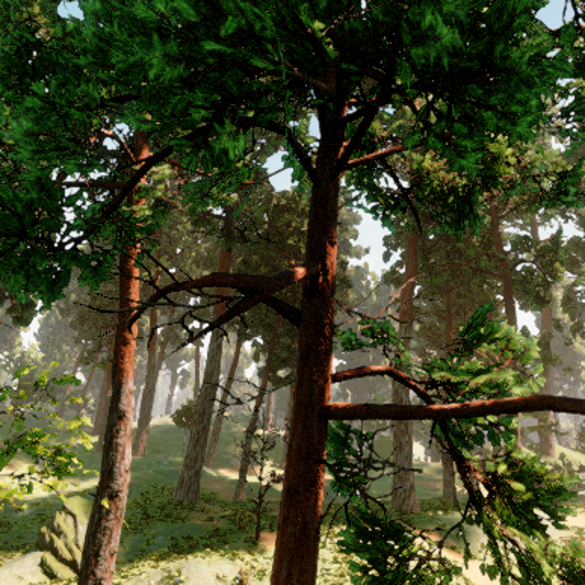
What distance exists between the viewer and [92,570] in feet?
44.3

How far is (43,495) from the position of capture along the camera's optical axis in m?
38.5

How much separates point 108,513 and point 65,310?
227ft

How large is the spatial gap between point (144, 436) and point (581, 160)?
50.4 m

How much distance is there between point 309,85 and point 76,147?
2.14m

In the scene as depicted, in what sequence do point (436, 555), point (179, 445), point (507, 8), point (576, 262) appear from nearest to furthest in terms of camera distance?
point (507, 8) → point (436, 555) → point (576, 262) → point (179, 445)

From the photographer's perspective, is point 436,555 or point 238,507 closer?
point 436,555

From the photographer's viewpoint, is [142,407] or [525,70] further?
[142,407]

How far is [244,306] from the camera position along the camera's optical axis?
3872 millimetres

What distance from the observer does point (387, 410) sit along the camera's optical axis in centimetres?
496

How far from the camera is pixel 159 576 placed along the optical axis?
19.7 metres

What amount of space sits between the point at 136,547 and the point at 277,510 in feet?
27.9

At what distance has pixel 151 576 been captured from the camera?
19.8m

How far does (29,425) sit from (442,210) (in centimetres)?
7153

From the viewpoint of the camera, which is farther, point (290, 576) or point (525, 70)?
point (290, 576)

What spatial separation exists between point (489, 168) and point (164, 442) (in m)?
56.4

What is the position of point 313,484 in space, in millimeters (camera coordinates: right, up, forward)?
(161, -2005, 5596)

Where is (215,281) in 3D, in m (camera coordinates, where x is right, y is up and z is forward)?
(-0.52, 0.09, 3.14)

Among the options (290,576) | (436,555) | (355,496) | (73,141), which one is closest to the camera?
(73,141)

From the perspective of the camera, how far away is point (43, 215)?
123ft

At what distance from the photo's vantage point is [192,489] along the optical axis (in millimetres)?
28715

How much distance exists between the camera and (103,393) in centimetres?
6230

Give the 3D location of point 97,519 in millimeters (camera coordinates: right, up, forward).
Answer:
(-5576, -6267, 13799)
